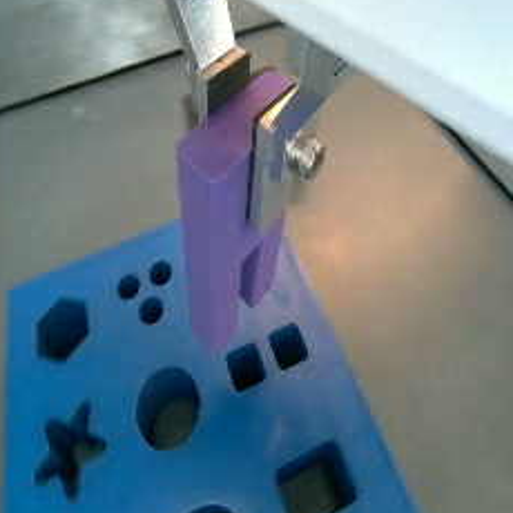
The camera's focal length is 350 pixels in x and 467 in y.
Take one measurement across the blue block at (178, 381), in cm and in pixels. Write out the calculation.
Physical size ≈ 24.3 cm
Edge pixels: (7, 381), (353, 381)
Size in pixels = 353 - 7 = 346 px
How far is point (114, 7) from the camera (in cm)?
47.7
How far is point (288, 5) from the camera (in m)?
0.078
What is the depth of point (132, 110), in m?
0.467
